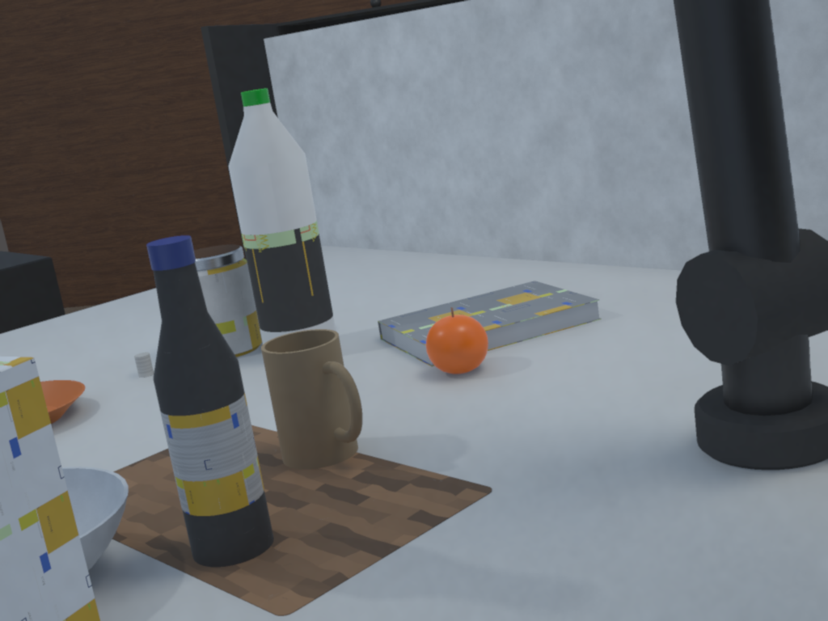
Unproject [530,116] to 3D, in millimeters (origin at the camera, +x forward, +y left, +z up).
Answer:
(1471, -165, 275)

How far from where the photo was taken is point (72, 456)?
1011 mm

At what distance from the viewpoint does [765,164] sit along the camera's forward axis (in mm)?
726

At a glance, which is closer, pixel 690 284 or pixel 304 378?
pixel 690 284

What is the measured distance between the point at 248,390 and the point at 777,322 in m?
0.597

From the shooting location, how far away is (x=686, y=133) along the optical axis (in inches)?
50.93

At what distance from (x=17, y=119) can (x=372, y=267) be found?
142.11 inches

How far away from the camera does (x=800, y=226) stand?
1.215m

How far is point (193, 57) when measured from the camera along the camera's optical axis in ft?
14.601

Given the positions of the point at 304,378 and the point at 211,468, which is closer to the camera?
the point at 211,468

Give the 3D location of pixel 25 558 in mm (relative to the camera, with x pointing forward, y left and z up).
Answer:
(571, 213, -136)

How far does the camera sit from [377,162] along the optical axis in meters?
1.747

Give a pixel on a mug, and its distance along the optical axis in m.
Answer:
(312, 399), 0.871 m

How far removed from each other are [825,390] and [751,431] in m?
0.087

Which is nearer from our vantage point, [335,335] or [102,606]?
[102,606]

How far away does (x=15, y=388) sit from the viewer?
1.858 feet

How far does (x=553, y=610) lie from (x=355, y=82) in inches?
49.49

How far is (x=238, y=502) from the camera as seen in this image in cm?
73.0
